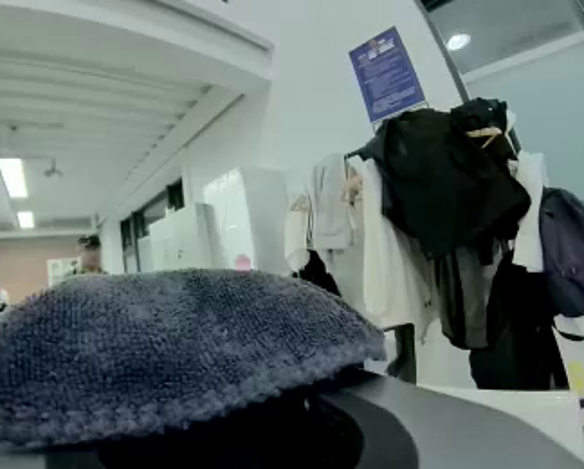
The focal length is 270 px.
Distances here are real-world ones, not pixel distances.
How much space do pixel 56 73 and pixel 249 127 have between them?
5.120ft

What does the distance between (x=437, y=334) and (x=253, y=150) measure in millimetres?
1641

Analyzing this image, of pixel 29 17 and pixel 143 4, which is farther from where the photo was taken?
pixel 143 4

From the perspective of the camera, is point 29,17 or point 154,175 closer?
point 29,17

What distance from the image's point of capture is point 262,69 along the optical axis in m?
1.770

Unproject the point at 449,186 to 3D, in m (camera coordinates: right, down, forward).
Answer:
(0.498, -0.143, 0.820)

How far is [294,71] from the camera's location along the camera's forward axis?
5.505 ft

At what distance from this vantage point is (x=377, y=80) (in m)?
1.328

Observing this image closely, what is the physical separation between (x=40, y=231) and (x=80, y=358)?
18.527 ft

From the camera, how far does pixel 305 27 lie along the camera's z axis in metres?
1.586

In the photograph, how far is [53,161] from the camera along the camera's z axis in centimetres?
201.0

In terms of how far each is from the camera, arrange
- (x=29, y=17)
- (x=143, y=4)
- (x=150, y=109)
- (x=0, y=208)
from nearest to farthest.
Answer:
1. (x=29, y=17)
2. (x=143, y=4)
3. (x=150, y=109)
4. (x=0, y=208)

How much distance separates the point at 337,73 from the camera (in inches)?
58.08

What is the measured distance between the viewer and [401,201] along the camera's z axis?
0.948 metres

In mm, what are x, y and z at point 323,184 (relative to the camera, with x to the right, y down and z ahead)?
(149, -228, 1263)

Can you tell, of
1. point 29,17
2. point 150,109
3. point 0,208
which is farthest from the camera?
point 0,208

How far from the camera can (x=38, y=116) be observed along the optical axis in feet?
5.333

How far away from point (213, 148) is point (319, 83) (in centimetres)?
114.5

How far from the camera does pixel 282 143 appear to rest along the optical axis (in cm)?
178.9

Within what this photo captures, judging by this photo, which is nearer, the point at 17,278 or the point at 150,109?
the point at 150,109

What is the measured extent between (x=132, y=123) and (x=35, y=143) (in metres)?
1.093

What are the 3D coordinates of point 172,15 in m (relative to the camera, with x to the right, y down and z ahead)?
(-0.663, -1.328, 1.239)

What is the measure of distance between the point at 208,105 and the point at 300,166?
1.191 meters
